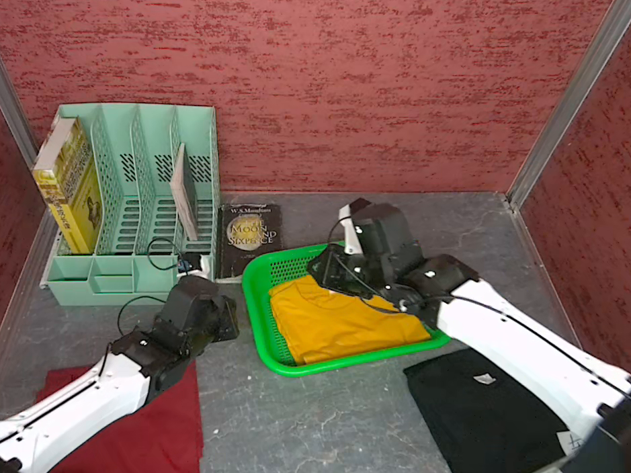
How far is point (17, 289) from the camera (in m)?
1.11
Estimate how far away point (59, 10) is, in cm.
90.8
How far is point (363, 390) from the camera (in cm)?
91.7
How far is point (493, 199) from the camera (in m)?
1.24
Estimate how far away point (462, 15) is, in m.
0.91
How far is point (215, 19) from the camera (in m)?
0.91
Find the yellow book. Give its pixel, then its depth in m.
(66, 179), 0.948 m
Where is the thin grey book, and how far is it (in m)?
(182, 183), 1.000 m
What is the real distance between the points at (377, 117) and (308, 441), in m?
0.69
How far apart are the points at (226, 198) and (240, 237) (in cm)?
14.9
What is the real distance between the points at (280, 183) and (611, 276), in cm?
73.4
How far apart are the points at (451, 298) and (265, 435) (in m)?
0.47
